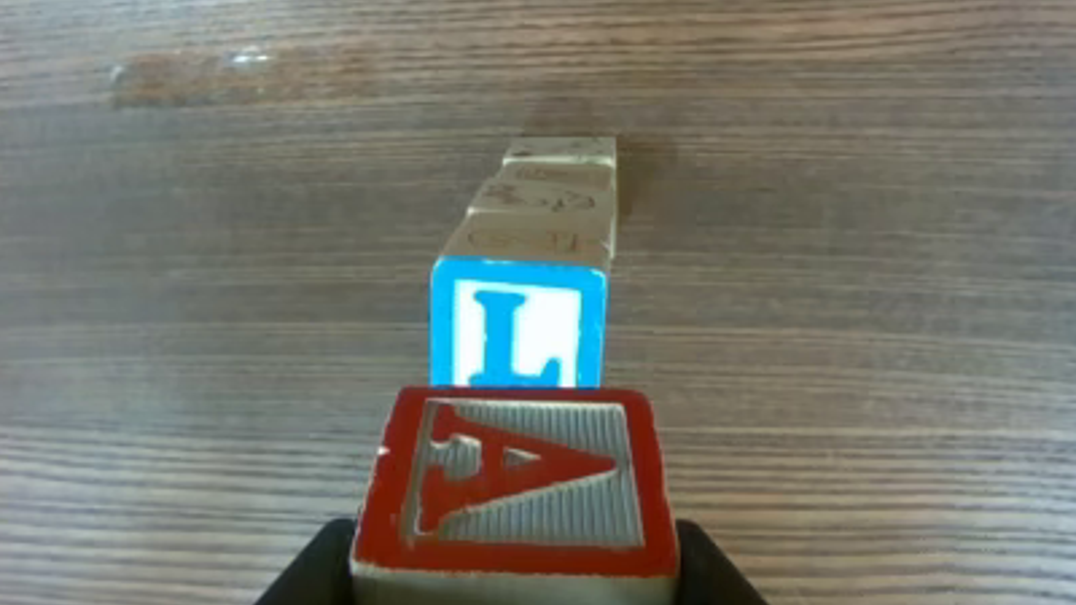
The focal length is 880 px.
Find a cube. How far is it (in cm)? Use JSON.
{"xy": [515, 552], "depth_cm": 8.2}
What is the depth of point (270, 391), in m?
0.309
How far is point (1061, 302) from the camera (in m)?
0.260
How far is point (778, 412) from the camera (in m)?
0.284
